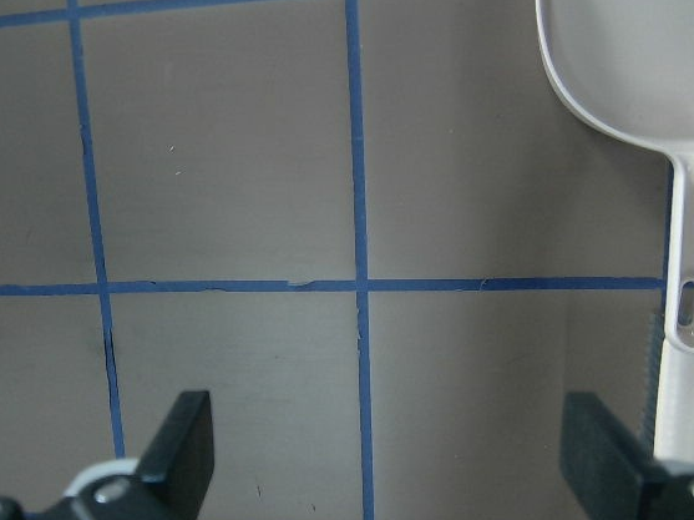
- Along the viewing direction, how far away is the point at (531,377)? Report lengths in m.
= 0.466
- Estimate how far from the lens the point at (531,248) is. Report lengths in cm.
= 45.9
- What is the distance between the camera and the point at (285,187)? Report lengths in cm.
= 48.8
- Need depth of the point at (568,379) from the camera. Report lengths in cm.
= 46.1
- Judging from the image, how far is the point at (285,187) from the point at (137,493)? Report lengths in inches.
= 16.0
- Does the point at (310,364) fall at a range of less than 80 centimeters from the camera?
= yes
